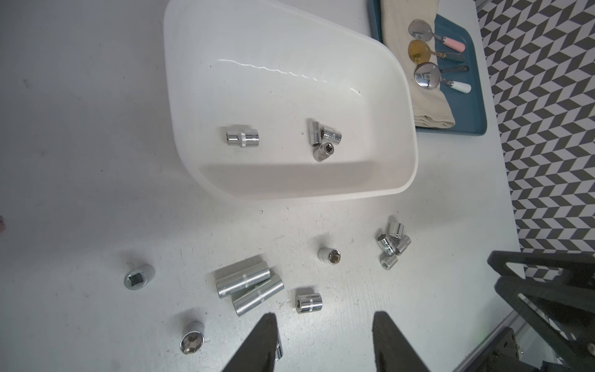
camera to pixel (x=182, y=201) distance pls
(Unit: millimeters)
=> approximately 191 millimeters
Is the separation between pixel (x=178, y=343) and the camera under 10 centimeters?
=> no
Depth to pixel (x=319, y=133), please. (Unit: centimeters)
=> approximately 26.3 centimeters
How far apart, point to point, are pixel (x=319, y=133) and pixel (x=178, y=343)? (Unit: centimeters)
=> approximately 24.5 centimeters
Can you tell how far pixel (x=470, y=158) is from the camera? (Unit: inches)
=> approximately 17.3 inches
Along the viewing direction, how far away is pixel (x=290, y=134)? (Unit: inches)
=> approximately 10.0 inches
